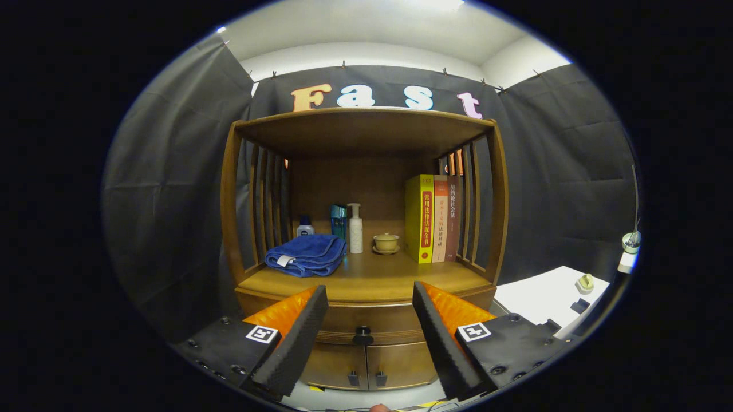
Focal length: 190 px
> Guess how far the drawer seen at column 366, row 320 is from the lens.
31.4 cm
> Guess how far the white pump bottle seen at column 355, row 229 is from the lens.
66.9 cm
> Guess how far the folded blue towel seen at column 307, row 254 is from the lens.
44.0 cm
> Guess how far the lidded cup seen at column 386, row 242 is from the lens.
62.6 cm
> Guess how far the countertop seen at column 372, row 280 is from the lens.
40.6 cm
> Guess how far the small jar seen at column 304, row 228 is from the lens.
65.5 cm
